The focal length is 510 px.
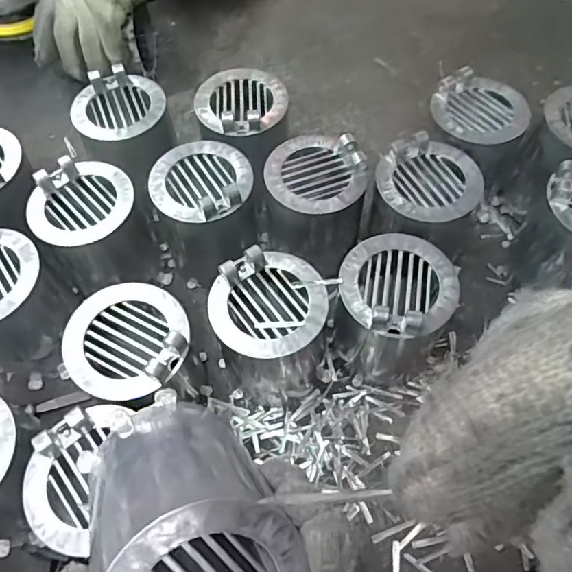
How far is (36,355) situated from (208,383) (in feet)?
0.495

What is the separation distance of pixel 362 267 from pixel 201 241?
0.502 ft

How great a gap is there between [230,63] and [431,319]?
48.1 centimetres

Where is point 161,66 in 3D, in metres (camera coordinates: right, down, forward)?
(-0.162, -0.286, 0.671)

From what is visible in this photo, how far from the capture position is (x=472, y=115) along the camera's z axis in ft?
1.541

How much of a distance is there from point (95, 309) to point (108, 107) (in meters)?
0.217

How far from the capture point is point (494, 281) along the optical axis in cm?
51.1

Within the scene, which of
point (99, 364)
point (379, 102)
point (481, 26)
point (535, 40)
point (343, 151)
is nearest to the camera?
point (99, 364)

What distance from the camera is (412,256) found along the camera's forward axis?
0.397 meters

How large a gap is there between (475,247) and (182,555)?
0.433 meters

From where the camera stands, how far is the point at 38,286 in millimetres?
399

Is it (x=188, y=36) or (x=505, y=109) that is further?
(x=188, y=36)

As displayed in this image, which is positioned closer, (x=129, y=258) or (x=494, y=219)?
(x=129, y=258)

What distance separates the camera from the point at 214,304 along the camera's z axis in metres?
0.379

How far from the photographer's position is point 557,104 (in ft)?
1.546

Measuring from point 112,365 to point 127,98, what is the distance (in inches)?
10.65

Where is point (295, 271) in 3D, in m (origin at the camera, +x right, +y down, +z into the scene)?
(0.007, -0.011, 0.391)

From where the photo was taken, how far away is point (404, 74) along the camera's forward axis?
2.169 ft

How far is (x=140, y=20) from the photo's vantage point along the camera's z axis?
0.653 m

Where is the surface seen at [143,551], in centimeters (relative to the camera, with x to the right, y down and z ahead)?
(-5.4, 10.0, 19.5)

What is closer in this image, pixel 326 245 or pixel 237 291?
pixel 237 291

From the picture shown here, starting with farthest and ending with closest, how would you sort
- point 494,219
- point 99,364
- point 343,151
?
1. point 494,219
2. point 343,151
3. point 99,364

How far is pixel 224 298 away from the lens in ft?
1.253
